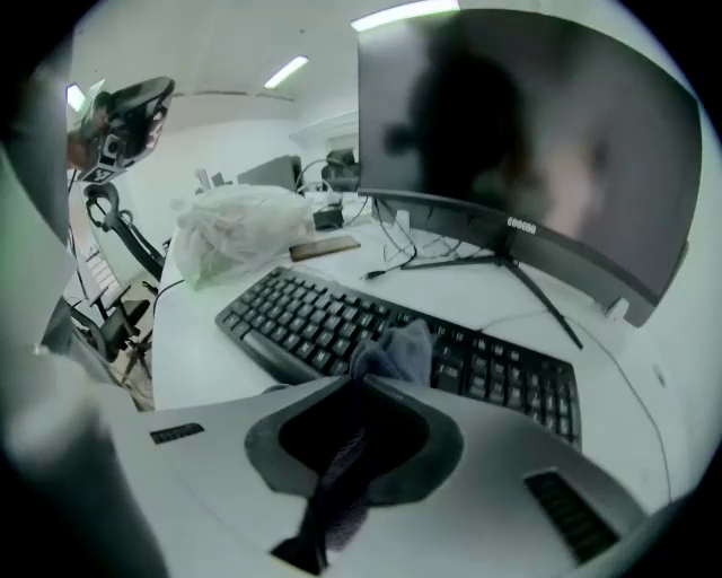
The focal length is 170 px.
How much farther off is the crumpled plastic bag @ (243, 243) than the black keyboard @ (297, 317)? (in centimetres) 9.4 cm
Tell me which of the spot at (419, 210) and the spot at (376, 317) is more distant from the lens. the spot at (419, 210)
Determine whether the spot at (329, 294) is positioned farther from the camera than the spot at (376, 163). no
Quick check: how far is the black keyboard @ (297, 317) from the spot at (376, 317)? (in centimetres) 9.0 cm
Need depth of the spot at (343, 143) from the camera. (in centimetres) 327.8 cm
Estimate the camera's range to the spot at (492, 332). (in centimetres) 17.8 cm
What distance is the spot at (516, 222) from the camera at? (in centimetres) 18.8 cm
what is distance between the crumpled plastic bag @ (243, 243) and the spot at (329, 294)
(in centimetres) 21.8 cm
